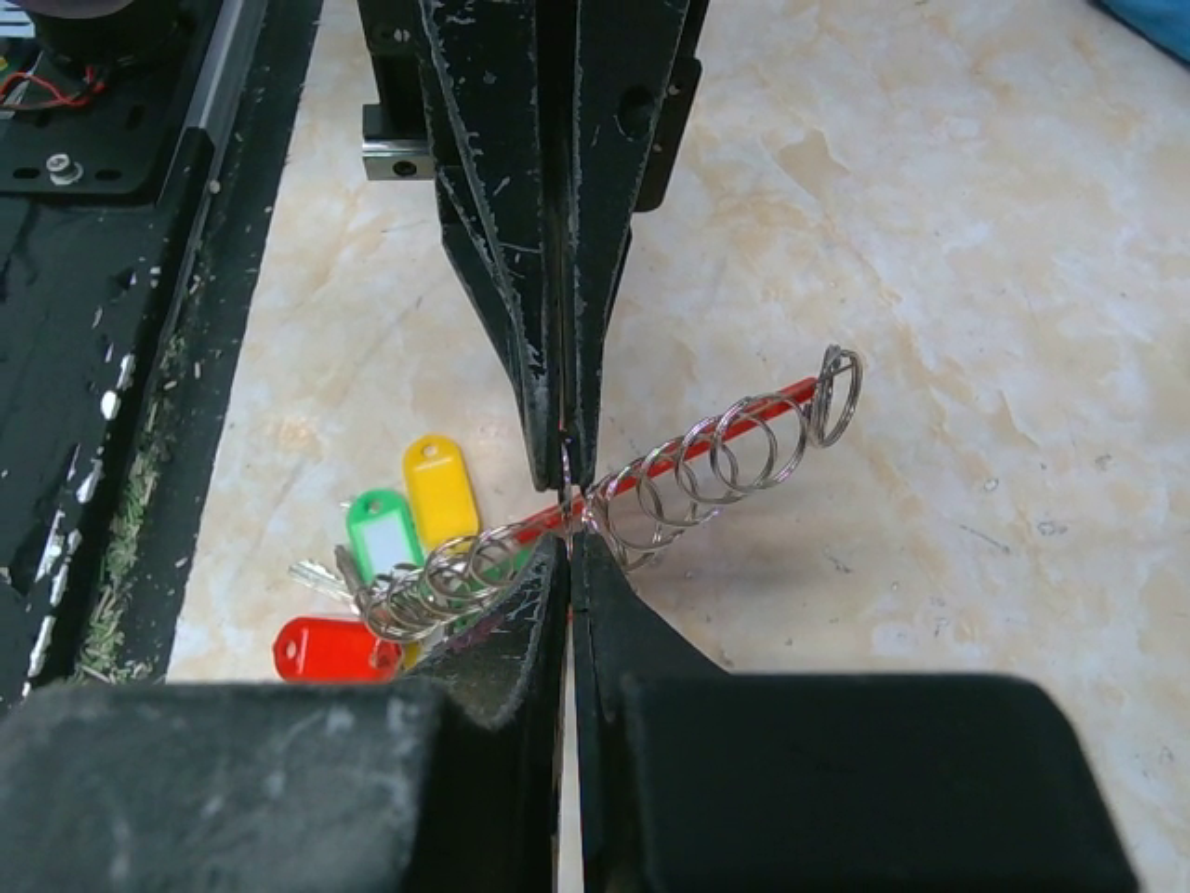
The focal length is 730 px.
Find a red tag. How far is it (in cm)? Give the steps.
Location: (317, 650)
Edge pixels: (274, 650), (400, 650)
Span in the image = 400 - 274 = 126 px
True span ≈ 4.2 cm
Distance = focal length × true span / span in the image = 730 × 4.2 / 126 = 24.3 cm
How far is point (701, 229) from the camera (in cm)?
31.8
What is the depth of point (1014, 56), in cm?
36.5
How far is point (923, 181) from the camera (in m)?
0.331
